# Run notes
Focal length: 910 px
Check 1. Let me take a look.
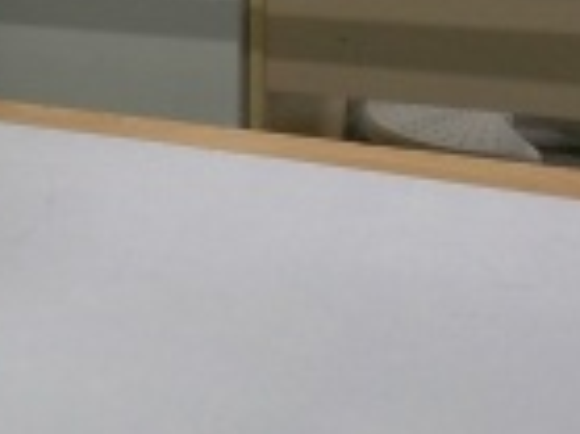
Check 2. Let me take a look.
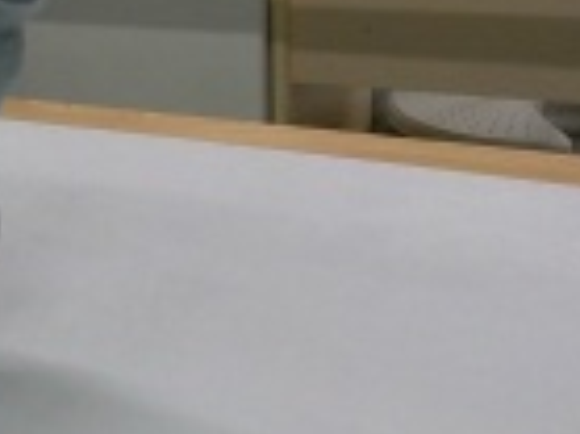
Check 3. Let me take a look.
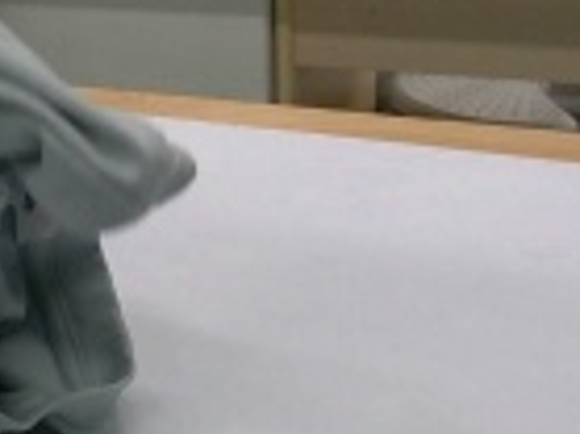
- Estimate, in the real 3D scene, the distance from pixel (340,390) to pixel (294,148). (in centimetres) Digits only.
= 21
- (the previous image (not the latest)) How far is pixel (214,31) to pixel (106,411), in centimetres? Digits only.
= 141
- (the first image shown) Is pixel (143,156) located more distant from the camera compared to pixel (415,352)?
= yep
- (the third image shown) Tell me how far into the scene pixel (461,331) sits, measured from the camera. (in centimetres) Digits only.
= 33
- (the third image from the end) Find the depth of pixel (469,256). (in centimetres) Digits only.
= 40
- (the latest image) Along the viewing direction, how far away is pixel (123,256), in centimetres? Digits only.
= 38
